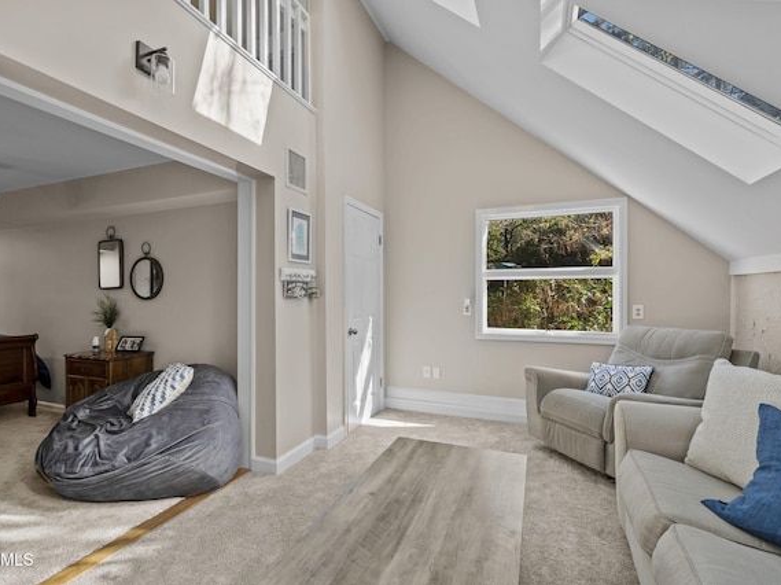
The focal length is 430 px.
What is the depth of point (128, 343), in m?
4.250
